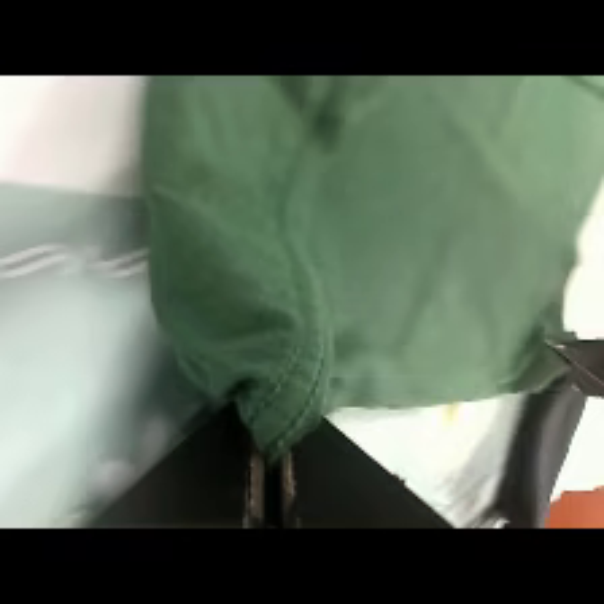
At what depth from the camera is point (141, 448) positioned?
0.234 meters

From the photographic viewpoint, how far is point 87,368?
20.2 cm

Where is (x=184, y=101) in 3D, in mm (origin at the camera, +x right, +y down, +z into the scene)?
(-29, -63, 194)

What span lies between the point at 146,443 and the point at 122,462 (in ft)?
0.036

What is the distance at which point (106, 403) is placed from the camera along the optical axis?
21.3cm

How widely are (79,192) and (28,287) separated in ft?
0.096

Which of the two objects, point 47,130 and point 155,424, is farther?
point 155,424

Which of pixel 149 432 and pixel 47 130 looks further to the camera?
pixel 149 432

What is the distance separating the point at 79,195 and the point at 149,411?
8.6 centimetres

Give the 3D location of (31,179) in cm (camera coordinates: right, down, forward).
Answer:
(-6.4, -3.4, 16.6)

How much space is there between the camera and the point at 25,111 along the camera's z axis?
0.158m

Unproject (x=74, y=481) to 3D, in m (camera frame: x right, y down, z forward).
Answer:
(-0.068, 0.056, 0.213)

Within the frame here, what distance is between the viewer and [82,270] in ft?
0.616

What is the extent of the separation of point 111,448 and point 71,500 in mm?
21

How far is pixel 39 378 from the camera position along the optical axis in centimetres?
18.8

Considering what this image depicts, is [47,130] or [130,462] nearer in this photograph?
[47,130]

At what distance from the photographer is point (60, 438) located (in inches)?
7.96

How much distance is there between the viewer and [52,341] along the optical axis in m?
0.188

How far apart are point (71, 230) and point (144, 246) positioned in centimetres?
2.8

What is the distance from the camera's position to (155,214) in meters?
0.199
